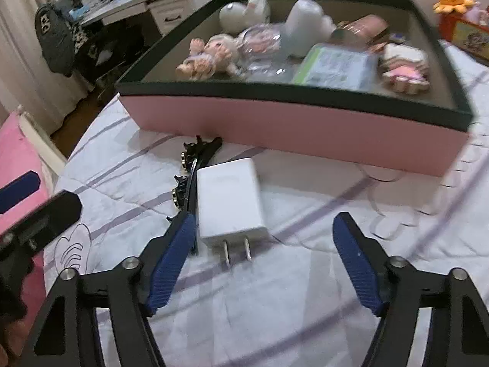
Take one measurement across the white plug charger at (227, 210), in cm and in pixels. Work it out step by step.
Actual size ~ 5.3 cm
Opposite edges: (218, 163), (235, 246)
Size in pixels = sqrt((235 - 218)**2 + (246 - 163)**2) = 85 px
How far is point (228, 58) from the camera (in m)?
0.207
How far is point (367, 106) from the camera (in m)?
0.116
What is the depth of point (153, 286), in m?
0.064
